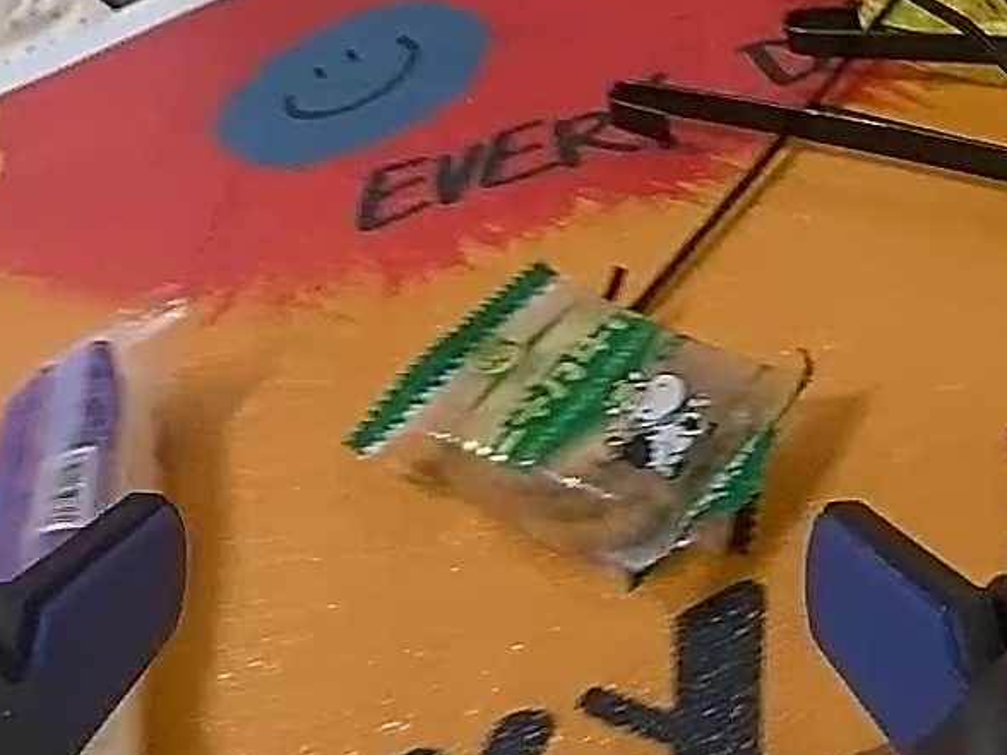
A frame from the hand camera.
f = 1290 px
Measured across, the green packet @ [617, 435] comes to 5 cm.
